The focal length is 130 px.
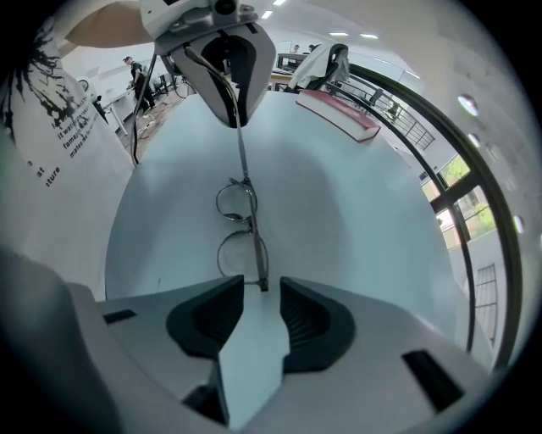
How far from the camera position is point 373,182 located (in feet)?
0.725

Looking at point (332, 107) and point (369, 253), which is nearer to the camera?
point (369, 253)

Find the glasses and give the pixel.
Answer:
(257, 244)

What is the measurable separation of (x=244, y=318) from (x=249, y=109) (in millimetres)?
204

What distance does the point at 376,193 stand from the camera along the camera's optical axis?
20.7 centimetres

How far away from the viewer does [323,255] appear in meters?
0.146

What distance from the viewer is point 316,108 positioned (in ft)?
1.107

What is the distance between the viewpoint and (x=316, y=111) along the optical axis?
0.342m

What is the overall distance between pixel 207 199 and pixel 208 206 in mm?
11

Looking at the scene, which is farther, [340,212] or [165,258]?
[340,212]

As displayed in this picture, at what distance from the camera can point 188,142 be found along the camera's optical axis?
0.220 metres

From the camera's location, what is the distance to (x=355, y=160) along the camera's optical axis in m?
0.247

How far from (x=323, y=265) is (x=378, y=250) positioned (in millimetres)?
104

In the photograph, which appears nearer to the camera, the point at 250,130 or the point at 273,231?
the point at 273,231

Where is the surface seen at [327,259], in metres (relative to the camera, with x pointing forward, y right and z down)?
(0.144, 0.077, 0.055)

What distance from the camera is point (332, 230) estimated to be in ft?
0.532

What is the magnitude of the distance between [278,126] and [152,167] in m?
0.287

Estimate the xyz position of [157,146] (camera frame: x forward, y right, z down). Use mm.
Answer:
(215, -241, -155)
